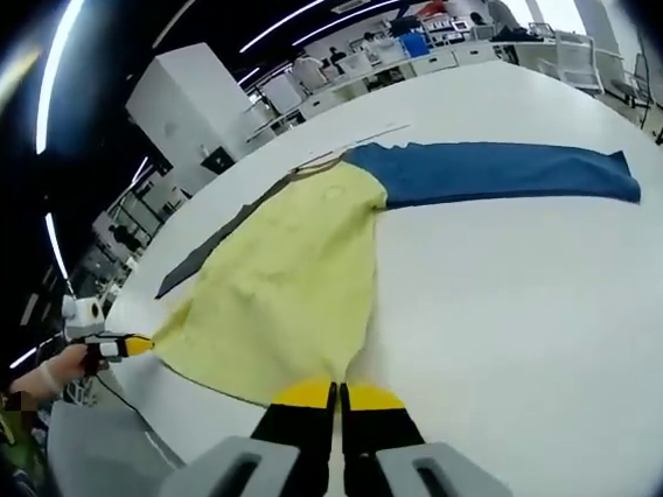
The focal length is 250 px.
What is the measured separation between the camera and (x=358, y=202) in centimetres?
27.4

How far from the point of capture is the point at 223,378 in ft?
0.649

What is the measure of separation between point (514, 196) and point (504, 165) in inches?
2.23

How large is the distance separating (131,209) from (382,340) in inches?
248.44

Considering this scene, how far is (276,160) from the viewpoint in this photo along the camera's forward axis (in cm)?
72.7

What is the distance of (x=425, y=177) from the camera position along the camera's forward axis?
10.19 inches

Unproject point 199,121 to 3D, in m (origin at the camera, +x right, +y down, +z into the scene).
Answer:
(-1.508, -1.480, 2.253)

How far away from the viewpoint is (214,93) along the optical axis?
7.682 feet

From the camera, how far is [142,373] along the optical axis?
298 mm

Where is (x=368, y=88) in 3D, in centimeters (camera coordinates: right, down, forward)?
(68.0, -305.0, 389.8)

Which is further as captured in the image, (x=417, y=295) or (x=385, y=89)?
(x=385, y=89)

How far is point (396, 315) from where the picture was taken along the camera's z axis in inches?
6.46

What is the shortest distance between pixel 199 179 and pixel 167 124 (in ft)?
2.940

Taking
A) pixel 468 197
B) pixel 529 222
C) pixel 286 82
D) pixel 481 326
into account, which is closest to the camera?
pixel 481 326

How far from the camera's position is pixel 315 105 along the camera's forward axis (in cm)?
209.8

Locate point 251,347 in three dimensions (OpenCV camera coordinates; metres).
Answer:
(-0.072, 0.088, 0.200)

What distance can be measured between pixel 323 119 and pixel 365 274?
0.836m

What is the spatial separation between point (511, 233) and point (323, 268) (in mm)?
167

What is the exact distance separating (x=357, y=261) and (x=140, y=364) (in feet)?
1.484

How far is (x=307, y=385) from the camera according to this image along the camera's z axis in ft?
0.308

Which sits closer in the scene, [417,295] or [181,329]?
[417,295]

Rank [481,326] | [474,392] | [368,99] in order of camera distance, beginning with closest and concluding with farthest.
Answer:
[474,392] < [481,326] < [368,99]

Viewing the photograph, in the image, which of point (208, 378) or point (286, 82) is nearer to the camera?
point (208, 378)
